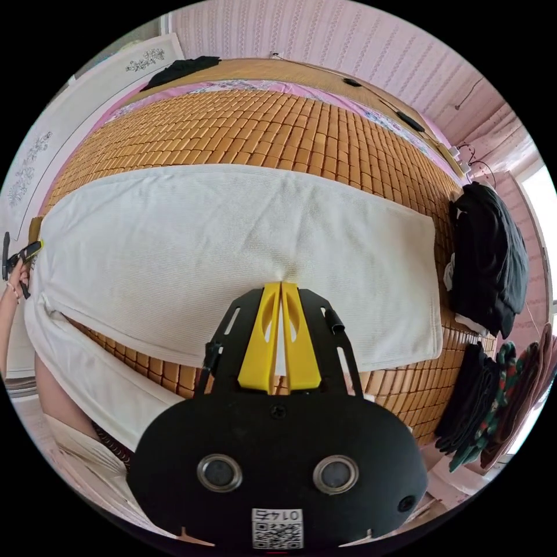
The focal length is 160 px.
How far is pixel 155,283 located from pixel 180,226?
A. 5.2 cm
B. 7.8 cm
B
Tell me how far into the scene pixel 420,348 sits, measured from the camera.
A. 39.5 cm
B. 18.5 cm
B
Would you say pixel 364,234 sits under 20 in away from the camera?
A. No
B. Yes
B
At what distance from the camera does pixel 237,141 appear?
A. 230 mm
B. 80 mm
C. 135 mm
A
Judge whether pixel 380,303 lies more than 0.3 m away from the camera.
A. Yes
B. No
B
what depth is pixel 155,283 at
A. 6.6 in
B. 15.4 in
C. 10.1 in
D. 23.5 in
A
